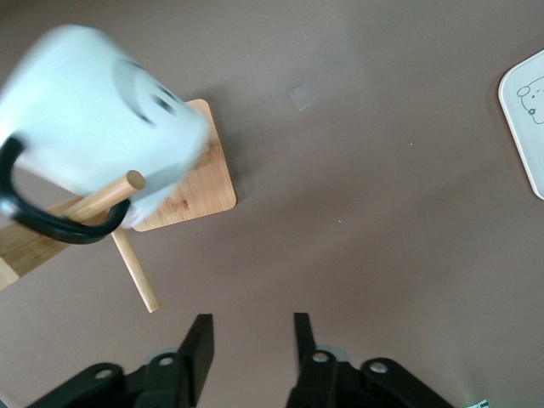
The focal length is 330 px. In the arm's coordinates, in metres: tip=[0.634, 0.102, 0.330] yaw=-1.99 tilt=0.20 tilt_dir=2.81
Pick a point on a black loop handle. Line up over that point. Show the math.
Black loop handle: pixel (15, 208)
Spot straight below the gripper: (263, 186)
Offset right in the image ≈ -0.101 m
Offset up in the image ≈ 0.068 m, ignoring height (the point only appears below the landing spot because of the viewpoint)
Image right, in the arm's axes = (cos(yaw), sin(yaw)) = (cos(-1.99), sin(-1.99)) = (-0.407, -0.913)
Image up, in the arm's axes = (-sin(yaw), cos(yaw)) = (0.913, -0.407)
Move = offset right · image right + offset up · image up = -0.101 · (-0.407, -0.913) + 0.068 · (0.913, -0.407) = (0.103, 0.065) m
Target = tip + move = (0.634, 0.102) + (0.103, 0.065) = (0.737, 0.167) m
Distance to move = √(0.103² + 0.065²) = 0.122 m
Lined up already (within 0.02 m)? 0.122 ≥ 0.02, so no
